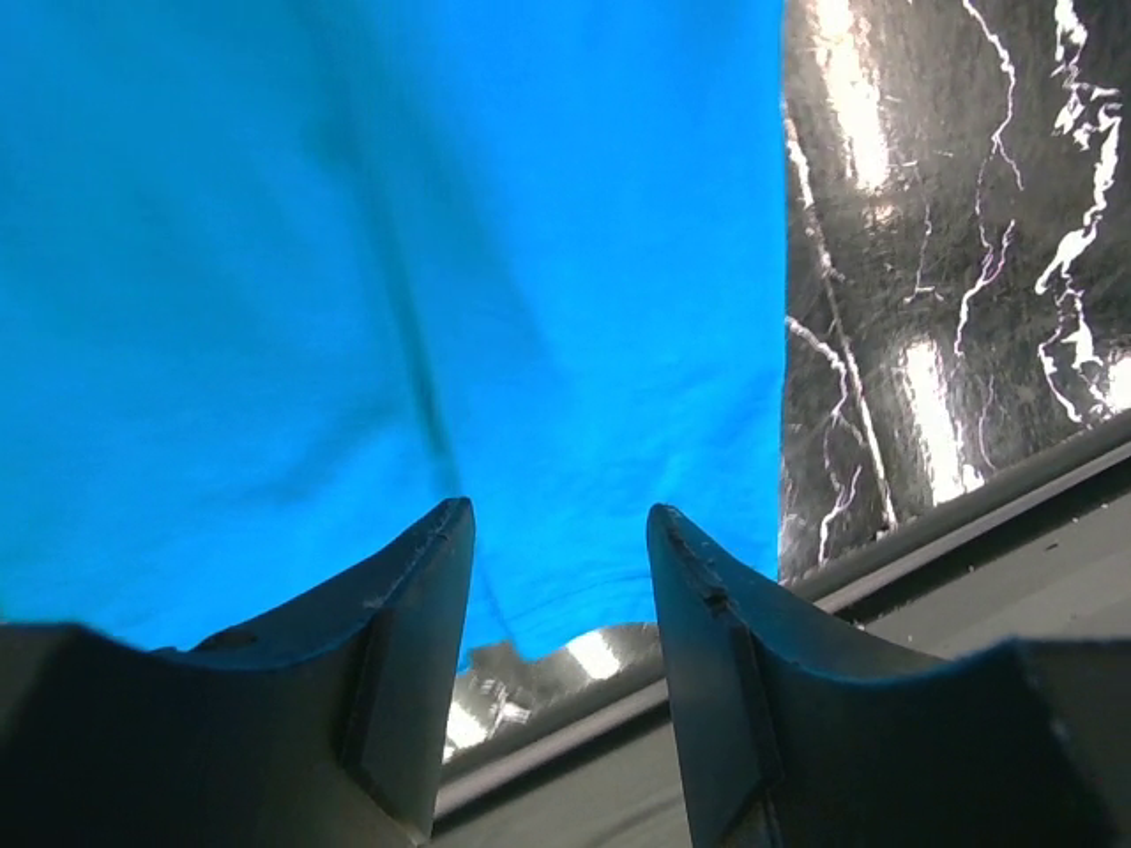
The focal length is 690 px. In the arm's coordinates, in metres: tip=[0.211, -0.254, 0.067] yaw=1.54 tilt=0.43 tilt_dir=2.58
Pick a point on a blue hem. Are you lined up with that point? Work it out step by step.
Blue hem: pixel (584, 610)
Going straight down, the gripper lands at: (517, 406)
Gap right in the picture ≈ 0.022 m
Gap up in the picture ≈ -0.082 m
Picture right, in the arm's axes = (cos(yaw), sin(yaw)) = (cos(1.54), sin(1.54)) = (0.031, 1.000)
Picture up, in the arm's axes = (-sin(yaw), cos(yaw)) = (-1.000, 0.031)
Move = gap right × picture right + gap up × picture up = 0.022 × (0.031, 1.000) + (-0.082) × (-1.000, 0.031) = (0.083, 0.019) m
New position = tip + move = (0.211, -0.254) + (0.083, 0.019) = (0.294, -0.235) m
Distance to move = √(0.083² + 0.019²) = 0.085 m
Lined up (within 0.02 m)? 0.085 ≥ 0.02, so no
